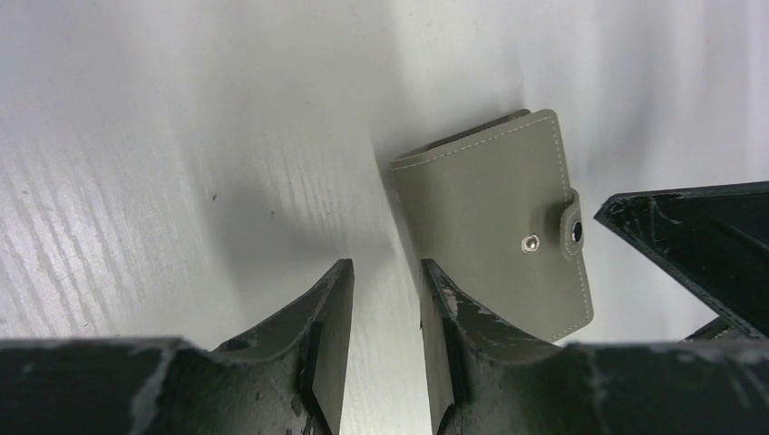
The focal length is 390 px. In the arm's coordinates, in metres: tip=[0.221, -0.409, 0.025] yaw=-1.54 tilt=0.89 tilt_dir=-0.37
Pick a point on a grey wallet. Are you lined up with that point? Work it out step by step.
Grey wallet: at (487, 197)
Spot straight below the gripper: (370, 261)
Offset right in the picture ≈ 0.042 m
Offset up in the picture ≈ 0.027 m
Picture right, in the arm's axes = (cos(yaw), sin(yaw)) = (cos(-1.54), sin(-1.54)) = (0.031, -1.000)
Picture up, in the arm's axes = (-sin(yaw), cos(yaw)) = (1.000, 0.031)
Move = offset right × picture right + offset up × picture up = 0.042 × (0.031, -1.000) + 0.027 × (1.000, 0.031) = (0.028, -0.041) m
New position = tip + move = (0.221, -0.409) + (0.028, -0.041) = (0.249, -0.450) m
Length of the move = √(0.028² + (-0.041)²) = 0.050 m
Lined up (within 0.02 m)? 0.050 ≥ 0.02, so no
